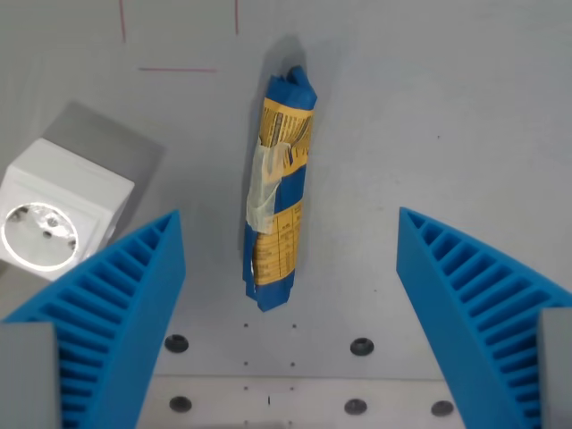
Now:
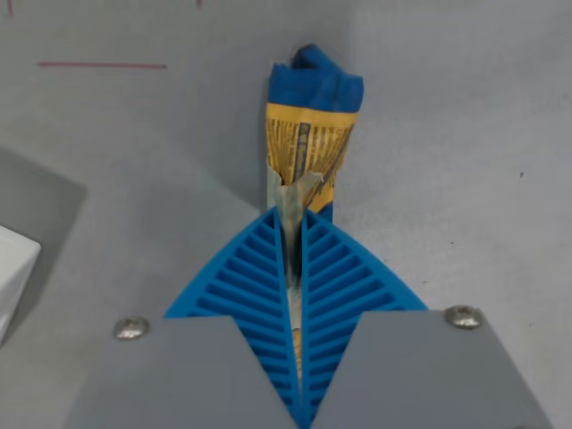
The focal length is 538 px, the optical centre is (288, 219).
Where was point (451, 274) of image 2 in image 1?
[397, 206]
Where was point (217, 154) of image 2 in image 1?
[247, 126]
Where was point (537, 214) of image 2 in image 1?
[451, 166]
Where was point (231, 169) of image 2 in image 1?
[256, 136]
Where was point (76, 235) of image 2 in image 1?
[157, 178]
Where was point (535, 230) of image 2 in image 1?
[450, 177]
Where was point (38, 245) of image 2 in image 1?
[133, 183]
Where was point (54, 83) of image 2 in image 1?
[148, 82]
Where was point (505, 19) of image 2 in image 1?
[425, 44]
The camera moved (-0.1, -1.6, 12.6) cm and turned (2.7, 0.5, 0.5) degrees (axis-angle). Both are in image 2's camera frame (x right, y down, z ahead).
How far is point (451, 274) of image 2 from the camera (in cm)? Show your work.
Same point in image 1: (397, 206)
Lens distortion: small
Without the rotation = (397, 206) rotated by (-2.7, -0.5, -0.5) degrees = (392, 230)
Disparity in x = 392 - 451 = -59 px
Pixels from centre = 392 - 288 = 104 px
Depth = (focal length × move right - pixels from centre × move ahead) / disparity = (538 × (-0.1) - 104 × 12.6) / (-59) = (-53.8 - 1310.4) / (-59) = -1364.2 / (-59) = 23.1 cm
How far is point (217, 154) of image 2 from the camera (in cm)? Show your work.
Same point in image 1: (247, 126)
Lens distortion: small
Without the rotation = (247, 126) rotated by (-2.7, -0.5, -0.5) degrees = (242, 152)
Disparity in x = 242 - 217 = 25 px
Pixels from centre = 242 - 288 = -46 px
Depth = (focal length × move right - pixels from centre × move ahead) / disparity = (538 × (-0.1) - (-46) × 12.6) / 25 = (-53.8 - (-579.6)) / 25 = 525.8 / 25 = 21.0 cm
